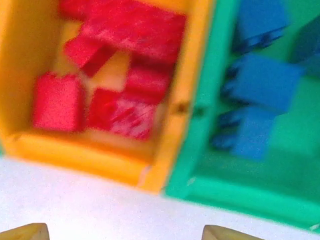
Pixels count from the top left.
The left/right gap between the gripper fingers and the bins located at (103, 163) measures 15 millimetres to the left.
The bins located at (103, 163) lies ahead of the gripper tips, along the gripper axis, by 85 millimetres.
